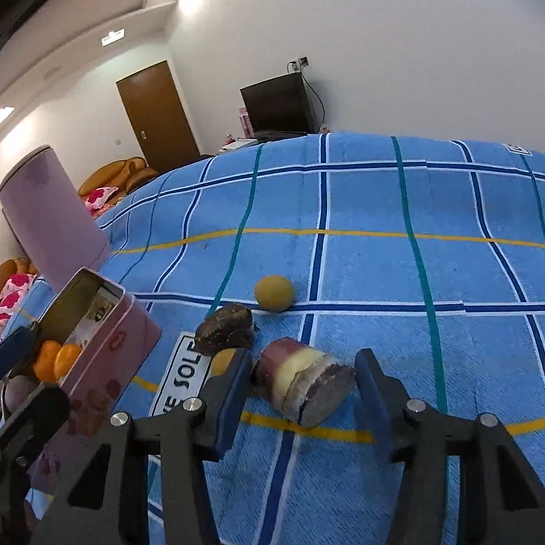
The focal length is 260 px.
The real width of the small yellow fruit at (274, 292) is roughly 2.8 cm.
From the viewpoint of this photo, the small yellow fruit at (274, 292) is 16.9 cm away.
